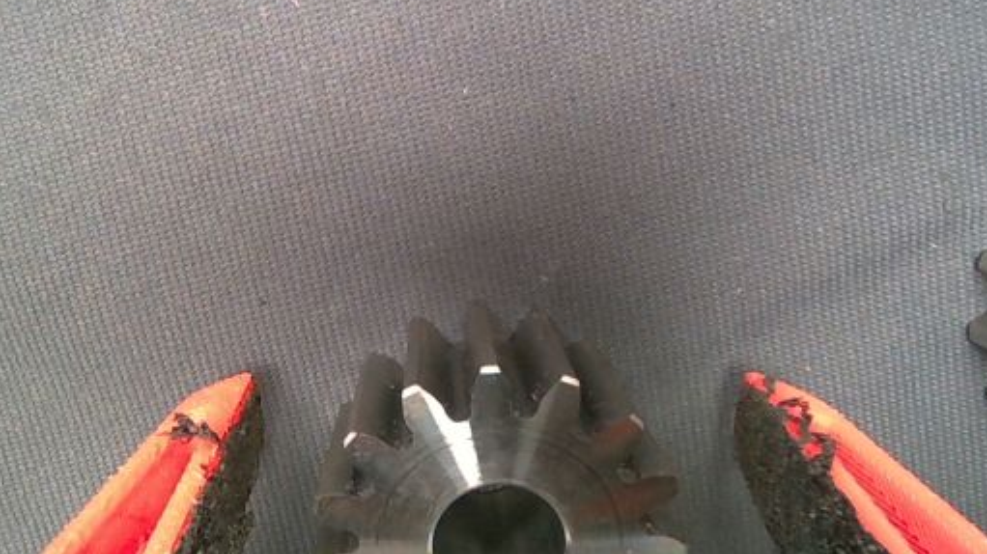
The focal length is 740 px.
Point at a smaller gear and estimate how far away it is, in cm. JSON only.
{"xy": [497, 527], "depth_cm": 8.6}
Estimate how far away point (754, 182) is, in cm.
10.0
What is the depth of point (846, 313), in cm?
10.3
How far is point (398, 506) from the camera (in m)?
0.080
